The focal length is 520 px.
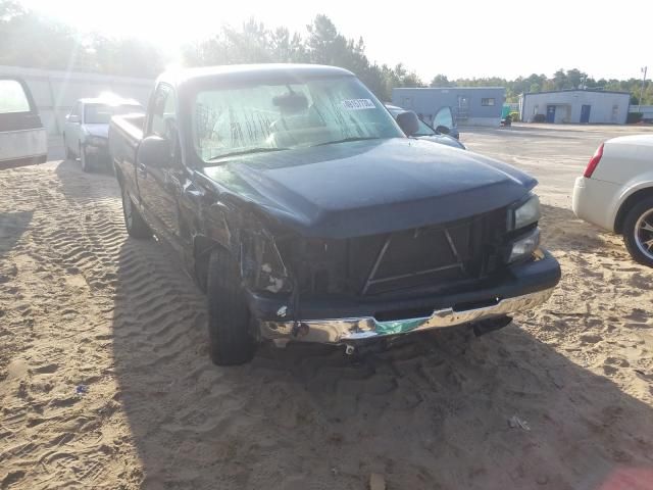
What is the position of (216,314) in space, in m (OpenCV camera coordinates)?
(-0.65, 0.41, 3.06)

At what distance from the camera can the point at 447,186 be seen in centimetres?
272

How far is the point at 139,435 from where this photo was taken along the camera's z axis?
279cm

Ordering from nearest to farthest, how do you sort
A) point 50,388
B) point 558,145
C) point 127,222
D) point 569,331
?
point 50,388 < point 569,331 < point 127,222 < point 558,145

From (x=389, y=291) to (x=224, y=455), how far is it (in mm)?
1174

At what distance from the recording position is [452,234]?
2.76 metres

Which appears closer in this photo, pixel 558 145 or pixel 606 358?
pixel 606 358

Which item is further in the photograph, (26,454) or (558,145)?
(558,145)

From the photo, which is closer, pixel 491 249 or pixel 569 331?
pixel 491 249

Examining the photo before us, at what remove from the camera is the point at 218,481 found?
2.46 meters

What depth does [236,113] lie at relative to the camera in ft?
12.3

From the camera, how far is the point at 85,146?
1193cm

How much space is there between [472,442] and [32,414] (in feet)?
8.12

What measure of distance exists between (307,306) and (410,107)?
132 ft

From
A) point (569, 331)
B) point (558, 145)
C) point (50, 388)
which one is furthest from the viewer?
point (558, 145)

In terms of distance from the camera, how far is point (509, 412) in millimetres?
2920

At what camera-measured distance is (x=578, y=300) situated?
4348mm

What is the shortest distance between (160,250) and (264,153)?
2947mm

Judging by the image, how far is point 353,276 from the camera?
262 cm

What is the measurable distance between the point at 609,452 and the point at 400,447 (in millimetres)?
1039

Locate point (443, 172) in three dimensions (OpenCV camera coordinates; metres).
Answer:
(0.66, -0.41, 2.93)

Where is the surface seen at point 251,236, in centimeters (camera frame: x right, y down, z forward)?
(-38, -4, 266)

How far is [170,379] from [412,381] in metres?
1.53
